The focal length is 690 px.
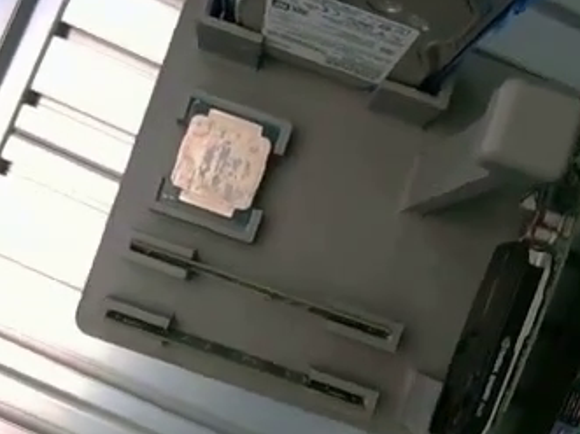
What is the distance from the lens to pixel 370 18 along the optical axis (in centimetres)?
28.2

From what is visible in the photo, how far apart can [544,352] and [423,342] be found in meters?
0.068

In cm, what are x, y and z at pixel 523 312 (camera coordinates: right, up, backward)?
(9.8, -4.1, -29.6)

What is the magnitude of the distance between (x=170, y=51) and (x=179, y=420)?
7.70 inches

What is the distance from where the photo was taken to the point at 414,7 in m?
0.262

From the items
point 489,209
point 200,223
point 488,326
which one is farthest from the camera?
point 489,209

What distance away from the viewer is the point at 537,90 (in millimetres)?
237

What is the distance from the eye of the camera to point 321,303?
344 millimetres

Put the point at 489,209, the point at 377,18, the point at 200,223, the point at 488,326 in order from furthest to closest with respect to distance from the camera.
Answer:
the point at 489,209 → the point at 200,223 → the point at 488,326 → the point at 377,18

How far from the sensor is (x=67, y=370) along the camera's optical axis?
35.6cm

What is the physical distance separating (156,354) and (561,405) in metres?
0.212

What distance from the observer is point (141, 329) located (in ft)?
1.088

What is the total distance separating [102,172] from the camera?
368mm

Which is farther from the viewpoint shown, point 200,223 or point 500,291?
point 200,223

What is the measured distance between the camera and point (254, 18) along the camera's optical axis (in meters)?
0.322

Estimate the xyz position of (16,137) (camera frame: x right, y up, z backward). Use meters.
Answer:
(-0.146, 0.042, -0.365)

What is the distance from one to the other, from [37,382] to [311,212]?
6.76 inches

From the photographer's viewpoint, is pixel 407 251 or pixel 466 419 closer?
pixel 466 419

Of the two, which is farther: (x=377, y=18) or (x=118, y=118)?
(x=118, y=118)

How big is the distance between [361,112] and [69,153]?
157mm

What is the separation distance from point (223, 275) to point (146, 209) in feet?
0.187

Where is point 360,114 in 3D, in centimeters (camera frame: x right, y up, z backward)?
(3.6, 5.3, -37.2)

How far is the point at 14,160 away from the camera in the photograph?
36.4cm
